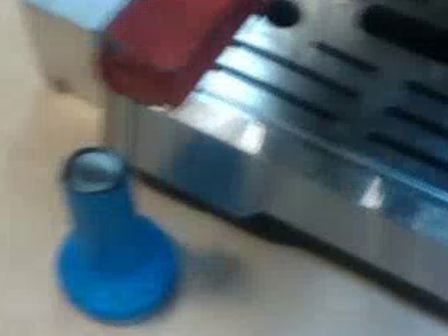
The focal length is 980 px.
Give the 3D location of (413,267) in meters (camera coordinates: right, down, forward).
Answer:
(0.071, 0.037, 0.367)

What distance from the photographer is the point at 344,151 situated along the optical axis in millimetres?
372

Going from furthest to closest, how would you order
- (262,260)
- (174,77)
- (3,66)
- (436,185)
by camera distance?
(3,66), (262,260), (436,185), (174,77)

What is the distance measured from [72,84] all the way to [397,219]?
183mm

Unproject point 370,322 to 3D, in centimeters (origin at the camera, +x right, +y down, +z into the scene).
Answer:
(5.8, 6.1, 38.6)

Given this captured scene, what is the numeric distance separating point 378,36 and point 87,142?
140 mm

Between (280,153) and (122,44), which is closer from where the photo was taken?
(122,44)

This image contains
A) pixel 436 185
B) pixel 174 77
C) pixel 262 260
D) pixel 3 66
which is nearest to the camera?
pixel 174 77

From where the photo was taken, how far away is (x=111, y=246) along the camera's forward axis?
36.8cm

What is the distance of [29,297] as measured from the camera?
0.400 metres

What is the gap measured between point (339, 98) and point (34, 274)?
145 millimetres

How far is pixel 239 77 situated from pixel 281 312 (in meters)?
0.096

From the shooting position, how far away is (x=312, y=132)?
0.378 metres

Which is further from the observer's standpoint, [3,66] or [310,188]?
[3,66]

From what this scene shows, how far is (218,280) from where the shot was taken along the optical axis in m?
0.402

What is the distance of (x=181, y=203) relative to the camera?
42.8cm

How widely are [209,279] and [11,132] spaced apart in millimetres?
125

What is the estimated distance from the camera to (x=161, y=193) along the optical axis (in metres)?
0.431

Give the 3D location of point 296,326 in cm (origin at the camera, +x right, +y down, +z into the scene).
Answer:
(2.9, 6.3, 38.7)

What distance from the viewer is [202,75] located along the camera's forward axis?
21.9cm

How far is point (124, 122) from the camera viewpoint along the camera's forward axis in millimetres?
409
